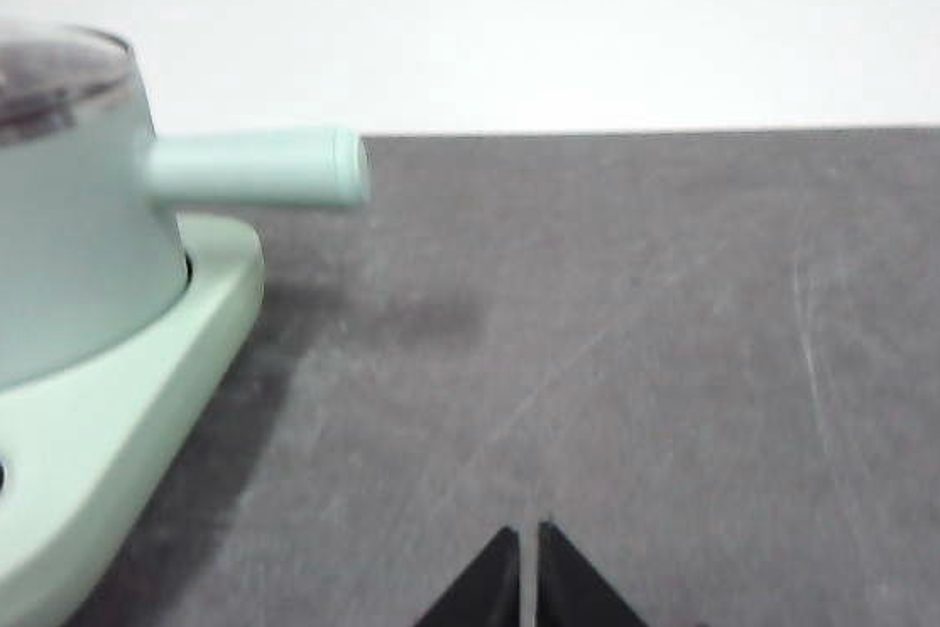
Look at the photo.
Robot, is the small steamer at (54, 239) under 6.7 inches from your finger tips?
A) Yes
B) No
B

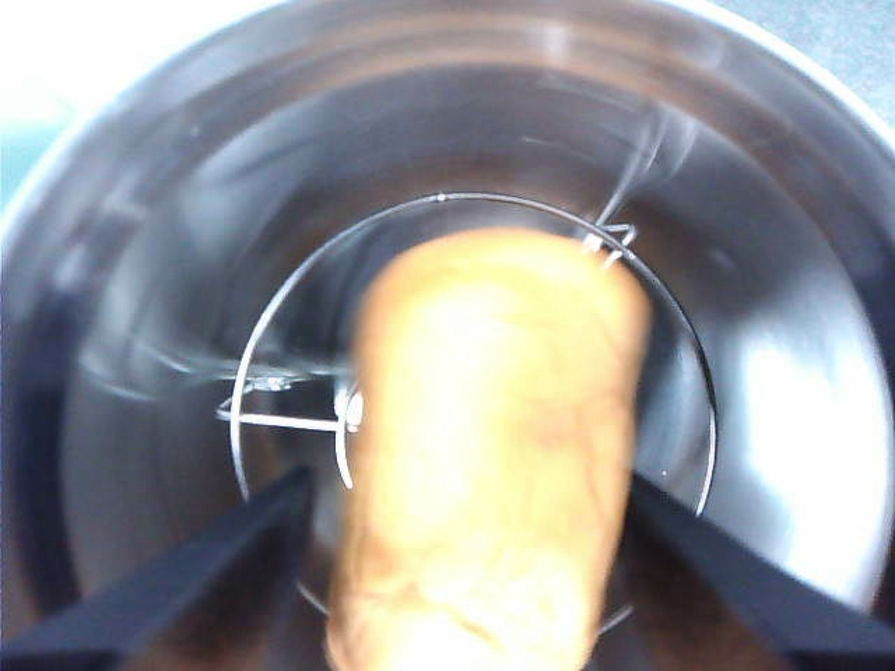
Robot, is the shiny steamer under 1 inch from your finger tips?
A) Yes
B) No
B

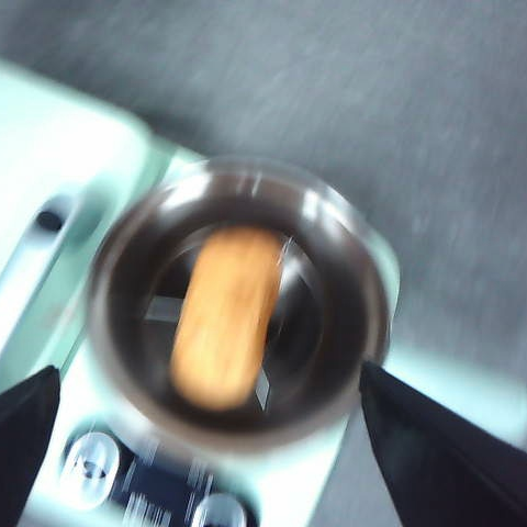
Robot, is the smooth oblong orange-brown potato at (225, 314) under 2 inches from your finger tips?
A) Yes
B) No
B

